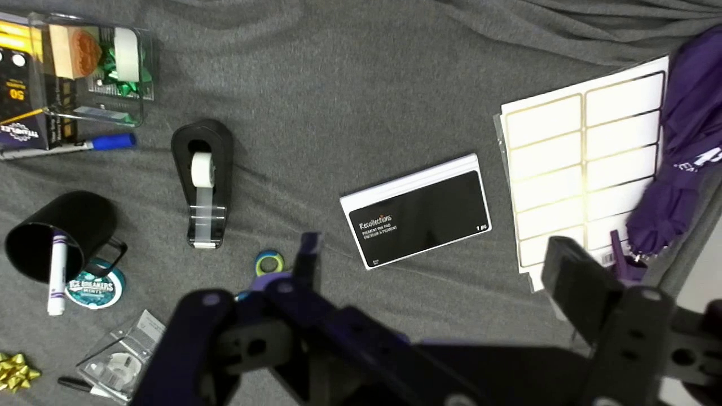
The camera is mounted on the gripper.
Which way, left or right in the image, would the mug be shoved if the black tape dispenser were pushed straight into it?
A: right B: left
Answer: B: left
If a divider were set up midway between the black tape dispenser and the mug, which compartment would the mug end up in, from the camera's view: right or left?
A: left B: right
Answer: A: left
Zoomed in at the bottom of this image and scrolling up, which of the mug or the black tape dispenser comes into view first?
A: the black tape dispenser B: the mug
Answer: B: the mug
